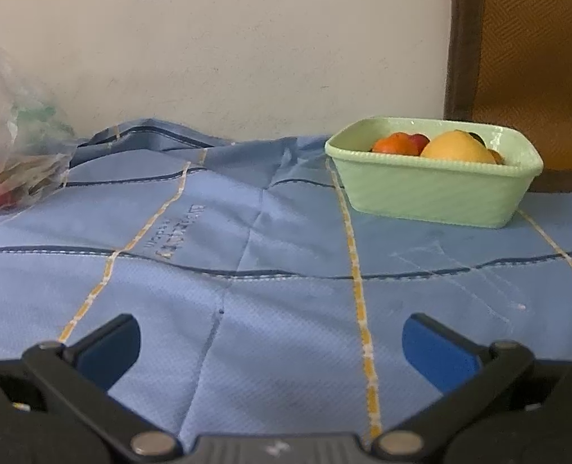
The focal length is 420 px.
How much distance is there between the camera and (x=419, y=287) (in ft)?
0.76

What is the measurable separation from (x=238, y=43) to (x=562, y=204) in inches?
14.99

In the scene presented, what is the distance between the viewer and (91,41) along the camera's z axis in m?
0.43

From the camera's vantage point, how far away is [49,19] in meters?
0.41

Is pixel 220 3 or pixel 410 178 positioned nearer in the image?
pixel 410 178

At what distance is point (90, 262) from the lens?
10.28 inches

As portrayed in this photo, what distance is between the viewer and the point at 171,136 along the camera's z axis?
47.6 cm

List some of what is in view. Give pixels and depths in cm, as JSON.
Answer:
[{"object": "pale green basket", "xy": [430, 195], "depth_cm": 29.1}, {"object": "brown woven mat", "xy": [548, 71], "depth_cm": 42.7}, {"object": "yellow fruit", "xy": [458, 148], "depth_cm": 28.6}]

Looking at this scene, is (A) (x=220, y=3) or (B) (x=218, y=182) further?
(A) (x=220, y=3)

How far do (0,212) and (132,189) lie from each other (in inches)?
5.60

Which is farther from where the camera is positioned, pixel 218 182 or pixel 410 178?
pixel 218 182

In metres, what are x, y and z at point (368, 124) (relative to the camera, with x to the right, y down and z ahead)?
(0.087, -0.113, 0.426)

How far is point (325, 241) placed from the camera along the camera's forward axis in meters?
0.28

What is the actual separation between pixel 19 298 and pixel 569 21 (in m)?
0.64

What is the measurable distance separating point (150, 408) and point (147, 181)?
0.961ft

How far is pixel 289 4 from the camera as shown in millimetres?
420

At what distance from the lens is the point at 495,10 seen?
393 mm

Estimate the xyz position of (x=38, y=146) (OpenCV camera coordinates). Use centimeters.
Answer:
(-27.4, -9.4, 40.0)
